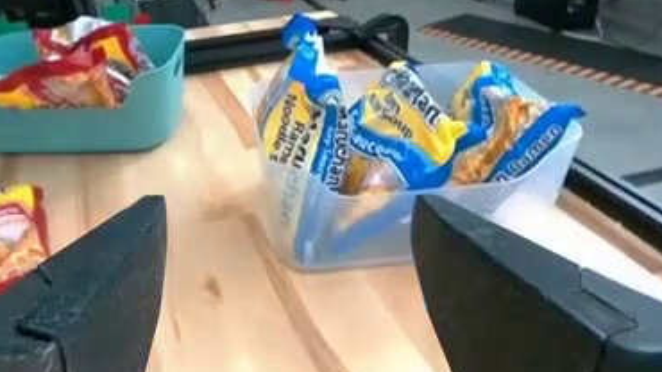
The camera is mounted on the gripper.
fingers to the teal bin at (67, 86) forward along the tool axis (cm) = 35.5
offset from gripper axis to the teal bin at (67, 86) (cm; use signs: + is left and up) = [15.7, -7.7]
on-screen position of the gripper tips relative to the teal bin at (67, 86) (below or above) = below
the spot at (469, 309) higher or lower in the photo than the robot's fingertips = lower
